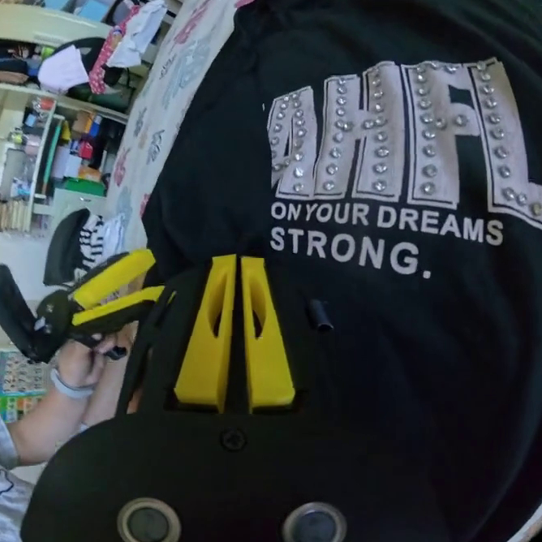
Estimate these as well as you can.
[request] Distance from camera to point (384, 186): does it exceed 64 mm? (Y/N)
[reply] Y.
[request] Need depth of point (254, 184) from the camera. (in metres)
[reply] 0.183 m.
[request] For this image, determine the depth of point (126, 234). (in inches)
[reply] 16.1 in.
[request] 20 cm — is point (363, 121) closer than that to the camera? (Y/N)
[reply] Y.
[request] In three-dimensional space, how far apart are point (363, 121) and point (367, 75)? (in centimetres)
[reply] 4.3 cm.
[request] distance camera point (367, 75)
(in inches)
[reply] 5.0 in.
